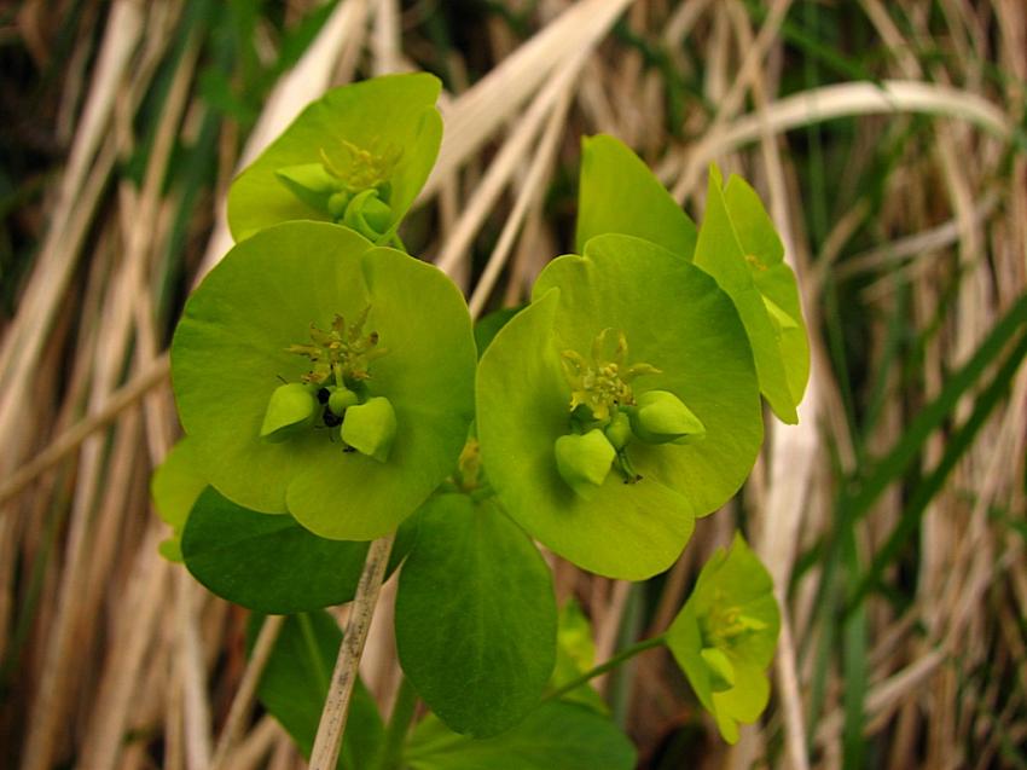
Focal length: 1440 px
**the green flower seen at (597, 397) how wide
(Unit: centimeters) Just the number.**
1.7

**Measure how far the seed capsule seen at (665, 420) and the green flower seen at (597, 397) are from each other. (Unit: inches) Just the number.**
0.2

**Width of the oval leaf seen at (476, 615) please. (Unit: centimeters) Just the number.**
1.0

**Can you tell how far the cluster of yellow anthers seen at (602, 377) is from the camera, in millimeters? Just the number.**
87

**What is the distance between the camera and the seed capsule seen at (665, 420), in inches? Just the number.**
3.3

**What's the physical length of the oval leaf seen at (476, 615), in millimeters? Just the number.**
15

